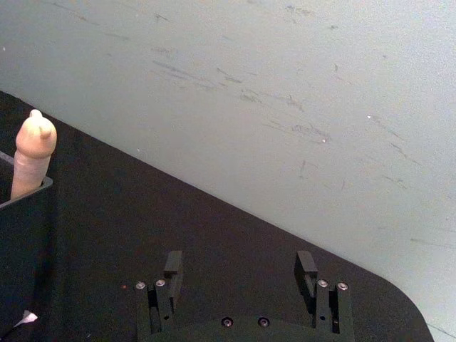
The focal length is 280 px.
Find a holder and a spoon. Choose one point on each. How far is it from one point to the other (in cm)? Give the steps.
Holder: at (26, 234), depth ≈ 16.3 cm
Spoon: at (34, 149), depth ≈ 14.0 cm
Offset in the image plane ≈ 5.3 cm
Depth offset = 16.3 - 14.0 = 2.3 cm
Straight-line distance = √(offset in the image plane² + depth offset²) = √(5.3² + 2.3²) = 5.8 cm
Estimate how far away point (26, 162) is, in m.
0.144
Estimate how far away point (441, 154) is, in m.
0.349
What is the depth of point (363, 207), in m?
0.400
